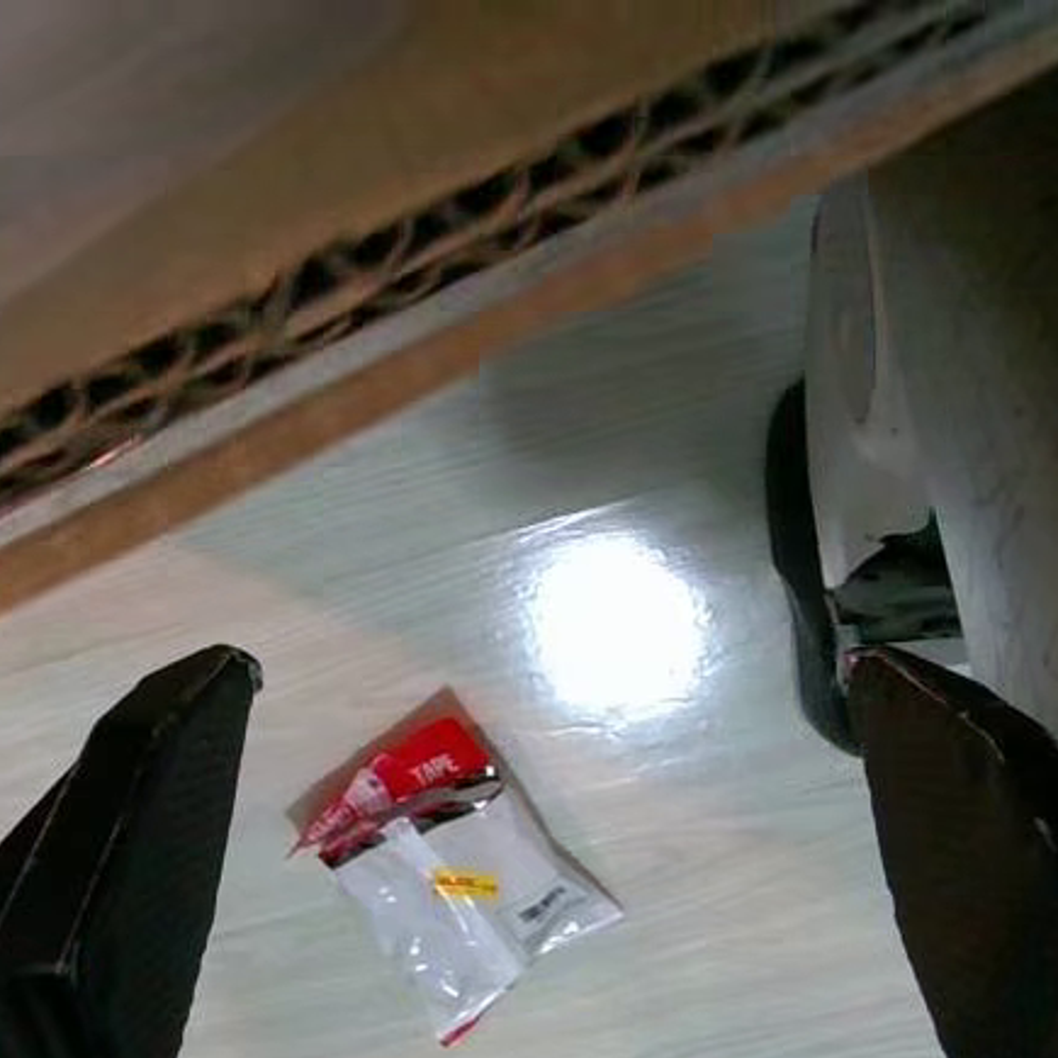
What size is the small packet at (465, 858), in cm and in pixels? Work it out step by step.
Actual size ~ 11.2 cm
Edges: (373, 928), (532, 808)
Size in the image = sqrt((532 - 373)**2 + (928 - 808)**2) = 199 px
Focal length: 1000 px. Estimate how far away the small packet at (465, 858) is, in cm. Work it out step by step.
Distance from the camera = focal length * actual size / size in the image = 1000 * 11.2 / 199 = 56.3 cm
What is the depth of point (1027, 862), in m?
0.075
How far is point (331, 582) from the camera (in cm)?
49.2
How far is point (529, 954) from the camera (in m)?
0.548
